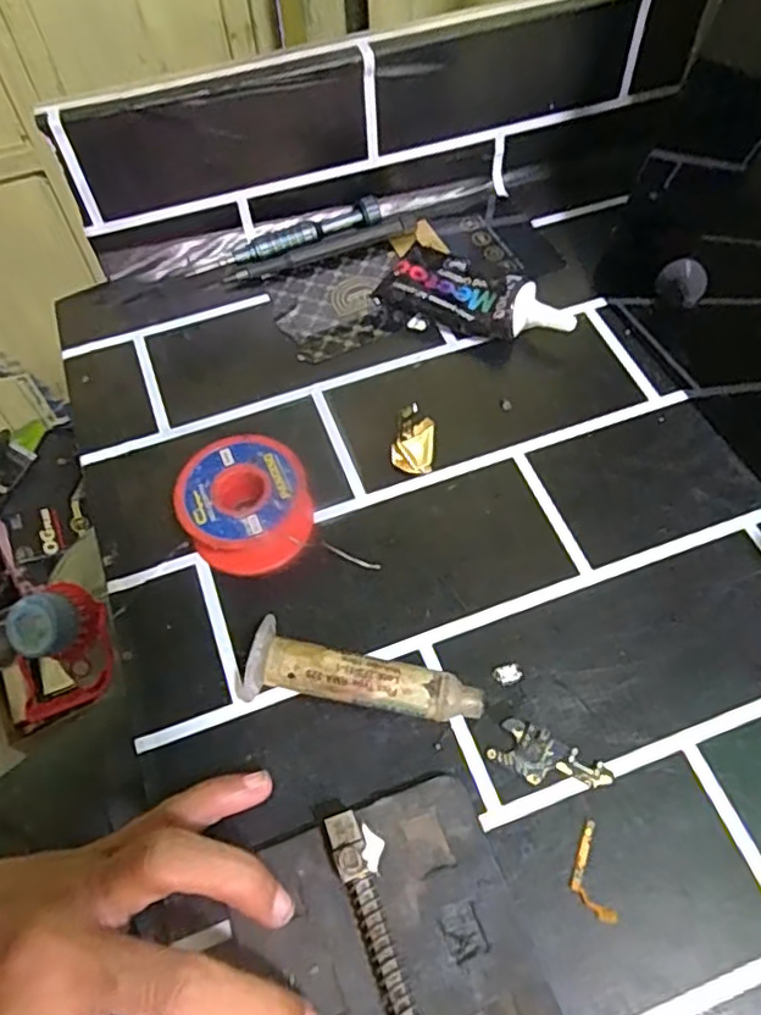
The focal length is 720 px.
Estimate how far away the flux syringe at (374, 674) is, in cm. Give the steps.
Endpoints: (245, 666), (482, 693)
Physical size ≈ 9.0 cm
Apparent size = √((482 - 245)² + (693 - 666)²) = 239 px
Distance = focal length × physical size / apparent size = 720 × 9.0 / 239 = 27.1 cm
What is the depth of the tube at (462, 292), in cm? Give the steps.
Endpoints: (387, 272), (575, 329)
Physical size ≈ 10.1 cm
Apparent size = √((575 - 387)² + (329 - 272)²) = 196 px
Distance = focal length × physical size / apparent size = 720 × 10.1 / 196 = 37.1 cm
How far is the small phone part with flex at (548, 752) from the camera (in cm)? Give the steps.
Endpoints: (501, 723), (606, 786)
Physical size ≈ 4.5 cm
Apparent size = √((606 - 501)² + (786 - 723)²) = 122 px
Distance = focal length × physical size / apparent size = 720 × 4.5 / 122 = 26.6 cm
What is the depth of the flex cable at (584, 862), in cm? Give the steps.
Endpoints: (587, 820), (613, 924)
Physical size ≈ 3.6 cm
Apparent size = √((613 - 587)² + (924 - 820)²) = 107 px
Distance = focal length × physical size / apparent size = 720 × 3.6 / 107 = 24.2 cm
